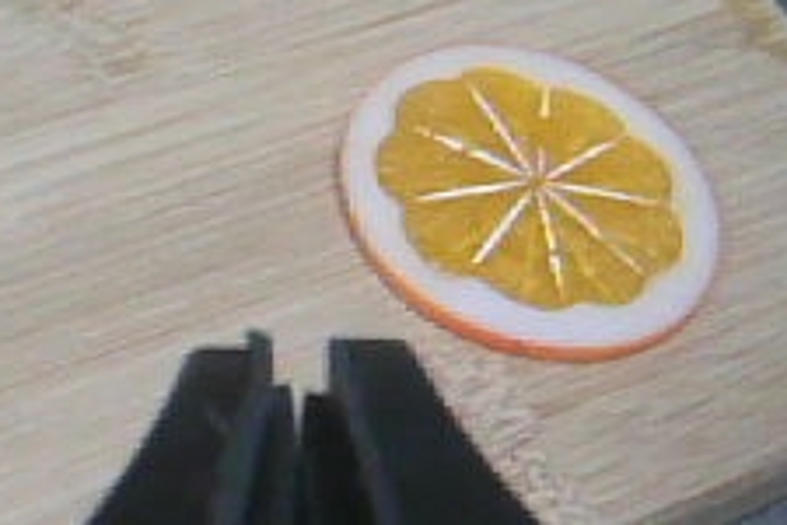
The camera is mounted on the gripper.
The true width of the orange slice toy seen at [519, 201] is 2 in.
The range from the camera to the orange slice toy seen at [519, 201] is 10 in.
